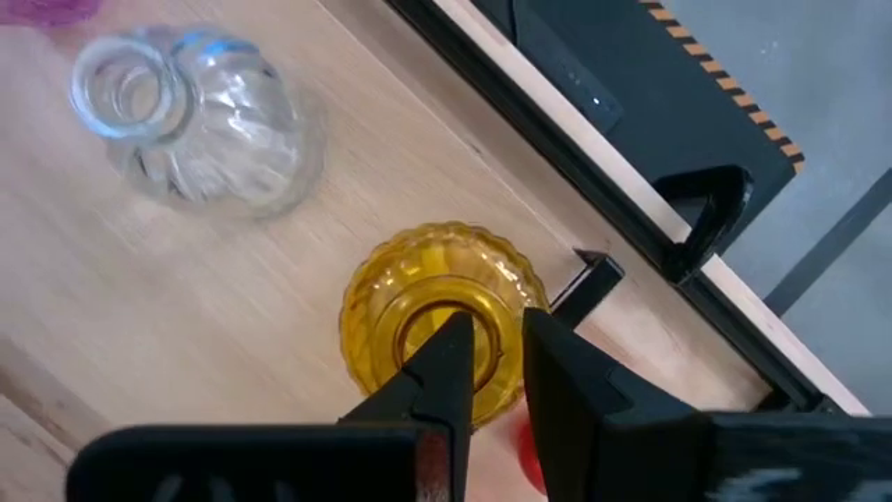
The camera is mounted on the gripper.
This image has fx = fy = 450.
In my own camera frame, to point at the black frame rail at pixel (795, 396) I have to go down.
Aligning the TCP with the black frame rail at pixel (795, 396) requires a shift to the right.
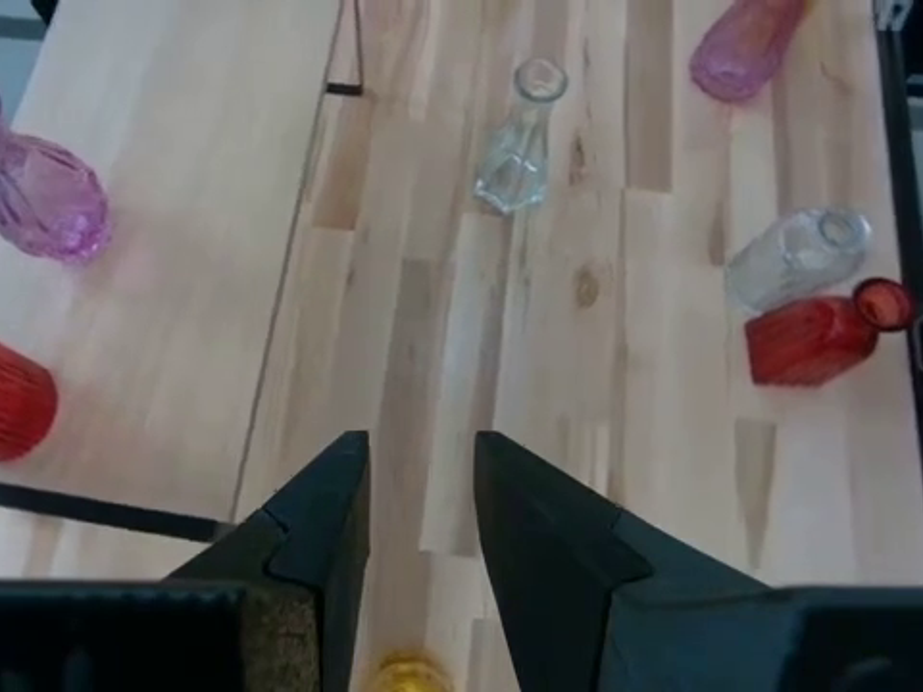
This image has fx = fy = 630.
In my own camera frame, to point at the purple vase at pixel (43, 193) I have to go up.
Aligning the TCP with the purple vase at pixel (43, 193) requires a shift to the left.
